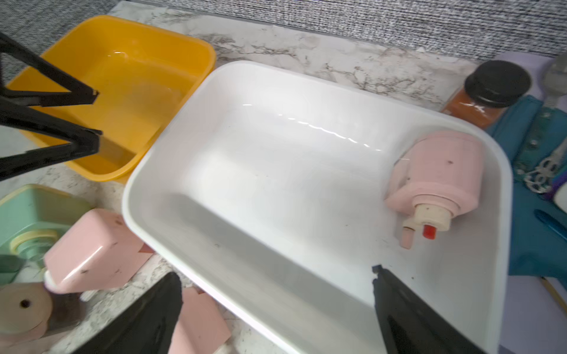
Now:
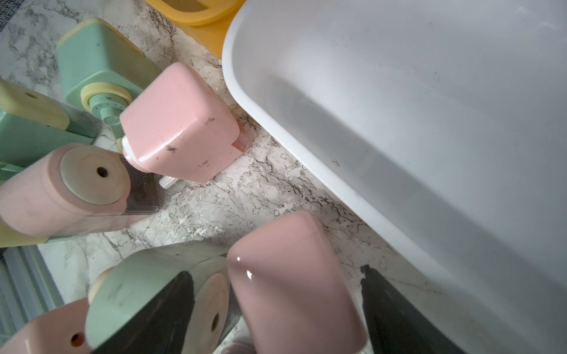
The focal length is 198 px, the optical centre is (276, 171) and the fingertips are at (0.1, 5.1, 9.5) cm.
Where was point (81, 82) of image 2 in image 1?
[12, 236]
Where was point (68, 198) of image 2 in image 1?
out of view
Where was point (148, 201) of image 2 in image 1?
[70, 317]
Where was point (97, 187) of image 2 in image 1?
[19, 318]
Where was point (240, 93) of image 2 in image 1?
[133, 224]
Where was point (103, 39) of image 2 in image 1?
[35, 200]
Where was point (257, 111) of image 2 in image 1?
[144, 234]
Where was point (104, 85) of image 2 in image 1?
[32, 233]
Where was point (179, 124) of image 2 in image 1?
[89, 252]
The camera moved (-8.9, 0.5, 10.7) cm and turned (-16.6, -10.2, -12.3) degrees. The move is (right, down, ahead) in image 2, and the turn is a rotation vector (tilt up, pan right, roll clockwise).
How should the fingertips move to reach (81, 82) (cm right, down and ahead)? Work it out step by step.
Match in image 1: (12, 236)
Lens distortion: small, but non-square pixels can throw off triangulation
Depth: about 16.2 cm
Right of the camera: about -15.9 cm
Down from the camera: about -6.8 cm
Offset = (right, down, depth) - fingertips = (-15.9, -6.8, 16.2) - (0.1, 5.1, 9.5) = (-16.0, -11.9, 6.7) cm
If I closed now, would that point be between the fingertips? no
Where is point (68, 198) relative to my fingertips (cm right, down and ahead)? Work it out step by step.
Match in image 1: out of view, so can't triangulate
Depth: about 13.9 cm
Right of the camera = (x - centre x) * depth / focal length = (68 - 276) * 13.9 / 198 = -14.6 cm
Down from the camera = (y - centre y) * depth / focal length = (198 - 171) * 13.9 / 198 = 1.9 cm
Offset = (right, down, depth) - fingertips = (-14.6, 1.9, 13.9) - (0.1, 5.1, 9.5) = (-14.7, -3.2, 4.4) cm
If I closed now, would that point be between the fingertips? no
